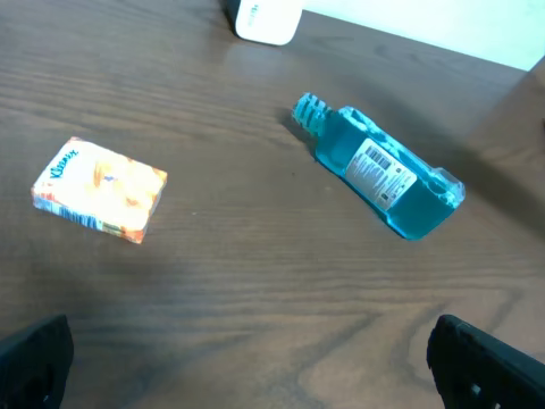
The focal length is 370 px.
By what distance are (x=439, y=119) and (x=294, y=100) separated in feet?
0.858

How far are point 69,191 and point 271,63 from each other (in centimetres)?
32.7

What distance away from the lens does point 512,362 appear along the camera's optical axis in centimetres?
7.1

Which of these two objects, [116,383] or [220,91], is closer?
[116,383]

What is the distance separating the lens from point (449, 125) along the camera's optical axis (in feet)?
1.863

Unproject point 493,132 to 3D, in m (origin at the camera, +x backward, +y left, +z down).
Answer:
(-0.619, -0.357, -0.117)

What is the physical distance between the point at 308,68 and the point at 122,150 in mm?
301

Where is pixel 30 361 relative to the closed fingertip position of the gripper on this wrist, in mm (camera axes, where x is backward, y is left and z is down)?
(18, 46, 1)

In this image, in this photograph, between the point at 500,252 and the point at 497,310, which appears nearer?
the point at 497,310

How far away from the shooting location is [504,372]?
69mm

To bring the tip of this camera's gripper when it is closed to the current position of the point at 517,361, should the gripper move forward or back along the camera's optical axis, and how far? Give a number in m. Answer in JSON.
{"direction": "back", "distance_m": 0.023}

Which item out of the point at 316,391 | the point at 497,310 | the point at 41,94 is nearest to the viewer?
the point at 316,391

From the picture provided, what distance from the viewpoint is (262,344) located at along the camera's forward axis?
242 mm

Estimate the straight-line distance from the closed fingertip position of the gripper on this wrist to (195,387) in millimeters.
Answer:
141

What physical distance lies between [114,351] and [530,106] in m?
0.894

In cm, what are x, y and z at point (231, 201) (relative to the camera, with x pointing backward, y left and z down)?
(-30.4, 3.5, -0.2)

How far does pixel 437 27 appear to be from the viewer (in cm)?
74.7

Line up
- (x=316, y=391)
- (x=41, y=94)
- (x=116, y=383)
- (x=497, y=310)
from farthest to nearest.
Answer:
1. (x=497, y=310)
2. (x=41, y=94)
3. (x=316, y=391)
4. (x=116, y=383)

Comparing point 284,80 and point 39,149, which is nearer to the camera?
point 39,149

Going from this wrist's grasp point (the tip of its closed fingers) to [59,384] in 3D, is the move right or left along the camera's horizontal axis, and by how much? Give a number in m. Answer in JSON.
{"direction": "left", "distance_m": 0.046}

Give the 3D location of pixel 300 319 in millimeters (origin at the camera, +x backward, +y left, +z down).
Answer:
(-266, -19, 83)

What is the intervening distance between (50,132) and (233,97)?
187mm

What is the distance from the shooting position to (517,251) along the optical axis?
43.5 centimetres

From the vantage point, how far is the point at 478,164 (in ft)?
1.741

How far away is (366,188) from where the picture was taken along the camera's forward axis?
0.358 meters

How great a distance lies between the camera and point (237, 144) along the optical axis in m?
0.349
